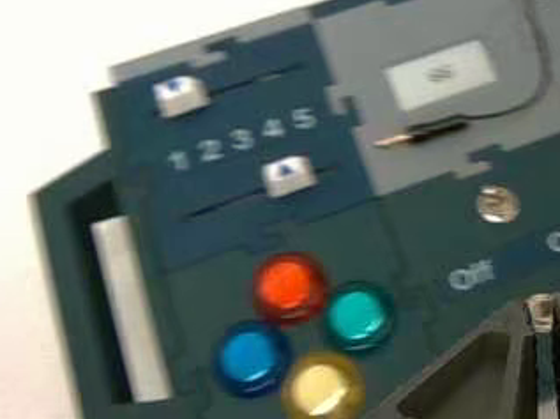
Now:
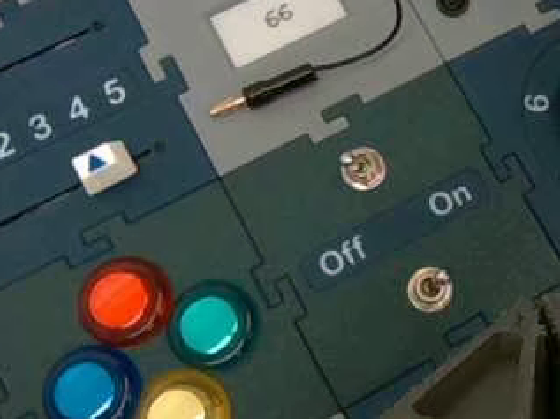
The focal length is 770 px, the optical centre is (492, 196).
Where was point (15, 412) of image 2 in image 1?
[188, 366]
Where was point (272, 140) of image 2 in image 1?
[425, 172]
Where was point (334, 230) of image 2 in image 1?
[468, 253]
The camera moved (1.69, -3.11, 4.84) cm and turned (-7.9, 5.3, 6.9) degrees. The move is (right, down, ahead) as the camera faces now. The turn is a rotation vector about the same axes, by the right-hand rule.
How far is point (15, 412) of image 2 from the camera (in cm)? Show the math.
In image 1: (188, 366)
Lens distortion: too large to triangulate
Depth ≈ 26.3 cm
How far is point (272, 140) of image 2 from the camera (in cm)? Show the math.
In image 1: (425, 172)
Lens distortion: small
With the camera's turn undone = (425, 172) rotated by (7.9, -5.3, -6.9) degrees = (342, 77)
Shift in x = 342 - 272 = 70 px
Pixels from centre = 342 - 492 = -150 px
Depth = (focal length * move right - pixels from centre * move ahead) / shift = (770 * 1.69 - (-150) * 4.84) / 70 = (1301.3 - (-726)) / 70 = 2027.3 / 70 = 29.0 cm
